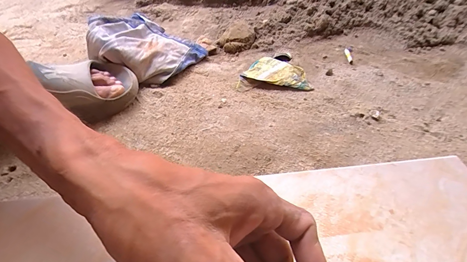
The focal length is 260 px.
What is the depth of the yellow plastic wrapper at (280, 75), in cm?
52.2
